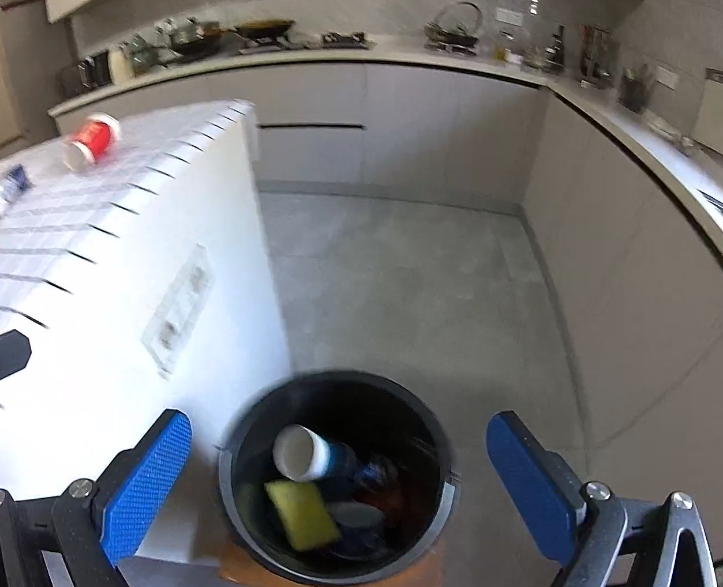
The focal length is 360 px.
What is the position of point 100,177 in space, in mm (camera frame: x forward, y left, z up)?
(331, 316, 148)

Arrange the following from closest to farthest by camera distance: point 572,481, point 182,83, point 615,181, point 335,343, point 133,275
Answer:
point 572,481, point 133,275, point 615,181, point 335,343, point 182,83

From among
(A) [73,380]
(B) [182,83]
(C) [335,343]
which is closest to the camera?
(A) [73,380]

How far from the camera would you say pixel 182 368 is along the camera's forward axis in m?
0.450

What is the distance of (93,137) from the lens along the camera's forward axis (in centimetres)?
35.3

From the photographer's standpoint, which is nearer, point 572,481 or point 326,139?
point 572,481

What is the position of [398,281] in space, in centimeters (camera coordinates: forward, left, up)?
(139.9, -14.6, 4.9)

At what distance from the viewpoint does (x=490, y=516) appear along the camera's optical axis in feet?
2.568

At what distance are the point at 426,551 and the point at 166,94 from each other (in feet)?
6.565

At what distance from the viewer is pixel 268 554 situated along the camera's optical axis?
24.0cm

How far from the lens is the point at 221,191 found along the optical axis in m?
0.514

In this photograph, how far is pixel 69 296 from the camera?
0.726 ft

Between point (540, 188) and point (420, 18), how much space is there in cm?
111.3

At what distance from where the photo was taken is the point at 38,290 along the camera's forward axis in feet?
0.653

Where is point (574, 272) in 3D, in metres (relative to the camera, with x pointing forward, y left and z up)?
(1.126, -0.781, 0.085)

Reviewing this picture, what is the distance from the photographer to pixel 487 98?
4.339 ft

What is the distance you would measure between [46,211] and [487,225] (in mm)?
1750

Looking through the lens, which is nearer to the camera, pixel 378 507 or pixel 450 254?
pixel 378 507

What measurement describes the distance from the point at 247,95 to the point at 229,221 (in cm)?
122.8

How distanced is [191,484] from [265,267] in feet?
1.574

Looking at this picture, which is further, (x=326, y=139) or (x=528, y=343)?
(x=326, y=139)

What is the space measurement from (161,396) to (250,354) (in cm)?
31.7

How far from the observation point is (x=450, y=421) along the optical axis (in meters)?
0.995
